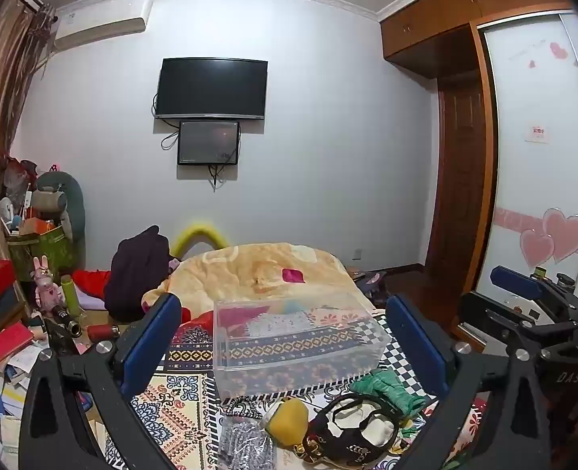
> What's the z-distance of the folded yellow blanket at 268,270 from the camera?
Approximately 0.932 m.
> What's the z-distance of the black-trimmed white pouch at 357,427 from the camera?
Approximately 0.220 m.
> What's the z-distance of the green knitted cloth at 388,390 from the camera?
Approximately 0.268 m.
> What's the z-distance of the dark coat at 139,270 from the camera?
Approximately 0.810 m.
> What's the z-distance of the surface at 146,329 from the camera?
Approximately 0.079 m.
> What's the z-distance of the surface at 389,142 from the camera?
Approximately 1.910 m.
